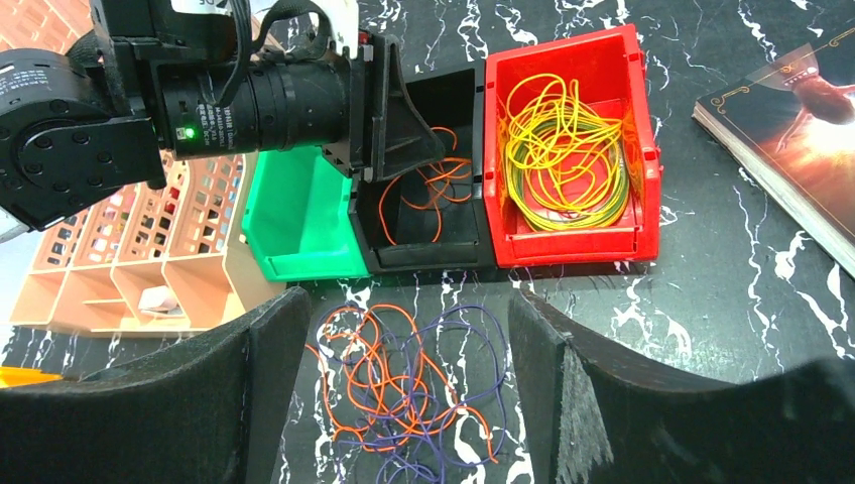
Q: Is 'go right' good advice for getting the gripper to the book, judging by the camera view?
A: Yes.
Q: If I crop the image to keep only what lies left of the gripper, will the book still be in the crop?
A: No.
